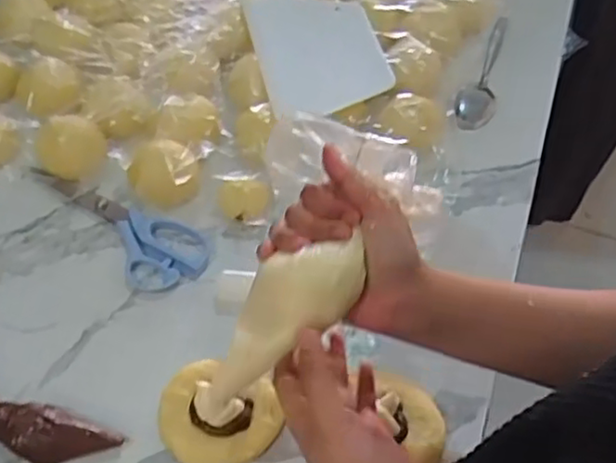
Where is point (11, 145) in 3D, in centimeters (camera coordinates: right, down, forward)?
(-27.1, -7.9, 60.2)

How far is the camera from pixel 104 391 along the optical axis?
0.501 m

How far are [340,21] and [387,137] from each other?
17.5 cm

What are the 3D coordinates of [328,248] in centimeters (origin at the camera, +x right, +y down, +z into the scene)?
(1.2, 0.9, 38.0)

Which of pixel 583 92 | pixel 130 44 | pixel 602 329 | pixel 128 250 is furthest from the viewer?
pixel 583 92

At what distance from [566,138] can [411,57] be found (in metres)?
0.937

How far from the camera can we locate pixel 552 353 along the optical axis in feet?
1.287

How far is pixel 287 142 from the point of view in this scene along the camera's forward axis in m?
0.459

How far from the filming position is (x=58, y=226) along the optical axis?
584mm

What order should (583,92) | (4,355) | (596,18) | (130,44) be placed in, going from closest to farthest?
1. (4,355)
2. (130,44)
3. (596,18)
4. (583,92)

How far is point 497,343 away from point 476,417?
0.145 meters

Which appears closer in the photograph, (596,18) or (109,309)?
(109,309)

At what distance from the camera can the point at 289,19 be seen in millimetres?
728

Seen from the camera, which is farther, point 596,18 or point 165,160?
point 596,18

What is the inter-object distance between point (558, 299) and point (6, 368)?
39.5 cm

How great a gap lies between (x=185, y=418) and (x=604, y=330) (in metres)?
0.285

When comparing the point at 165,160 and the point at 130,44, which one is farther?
the point at 130,44

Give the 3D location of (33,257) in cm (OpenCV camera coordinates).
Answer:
(-23.7, 2.2, 56.8)

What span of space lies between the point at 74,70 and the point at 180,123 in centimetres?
12.9

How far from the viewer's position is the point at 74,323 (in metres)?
0.529

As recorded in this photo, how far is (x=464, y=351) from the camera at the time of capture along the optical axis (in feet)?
1.321

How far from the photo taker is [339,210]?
391 mm

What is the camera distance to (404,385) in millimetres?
509
